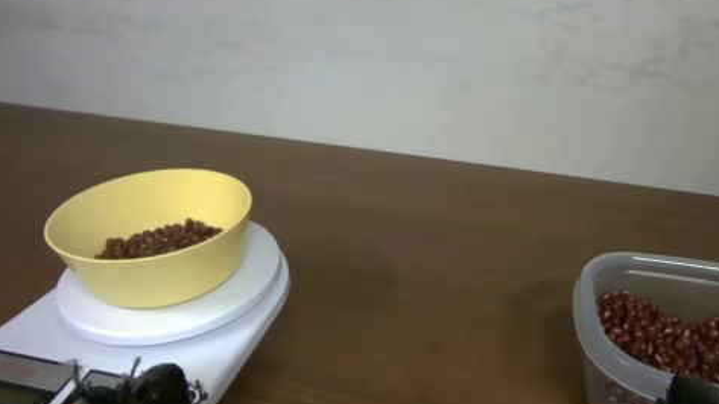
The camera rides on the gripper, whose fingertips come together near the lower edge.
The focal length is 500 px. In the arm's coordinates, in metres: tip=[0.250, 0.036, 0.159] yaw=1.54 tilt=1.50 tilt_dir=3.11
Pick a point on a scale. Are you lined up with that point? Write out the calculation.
Scale: at (11, 383)
Where the gripper would land if lowered straight down: below the image
Gap right in the image ~ -0.228 m
Gap up in the image ~ 0.124 m
Image right, in the arm's axes = (cos(yaw), sin(yaw)) = (cos(1.54), sin(1.54)) = (0.031, 1.000)
Image up, in the arm's axes = (-sin(yaw), cos(yaw)) = (-1.000, 0.031)
Move = gap right * image right + gap up * image up = -0.228 * (0.031, 1.000) + 0.124 * (-1.000, 0.031) = (-0.131, -0.224) m
Goal = tip + move = (0.250, 0.036) + (-0.131, -0.224) = (0.119, -0.188) m
Distance to move = sqrt((-0.131)**2 + (-0.224)**2) = 0.259 m
Lined up (within 0.02 m)? 0.259 >= 0.02, so no
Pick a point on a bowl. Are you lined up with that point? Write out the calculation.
Bowl: at (142, 201)
Where the gripper would land if lowered straight down: below the image
Gap right in the image ~ -0.211 m
Gap up in the image ~ 0.253 m
Image right, in the arm's axes = (cos(yaw), sin(yaw)) = (cos(1.54), sin(1.54)) = (0.031, 1.000)
Image up, in the arm's axes = (-sin(yaw), cos(yaw)) = (-1.000, 0.031)
Move = gap right * image right + gap up * image up = -0.211 * (0.031, 1.000) + 0.253 * (-1.000, 0.031) = (-0.260, -0.203) m
Goal = tip + move = (0.250, 0.036) + (-0.260, -0.203) = (-0.010, -0.167) m
Distance to move = sqrt((-0.260)**2 + (-0.203)**2) = 0.330 m
Lined up (within 0.02 m)? 0.330 >= 0.02, so no
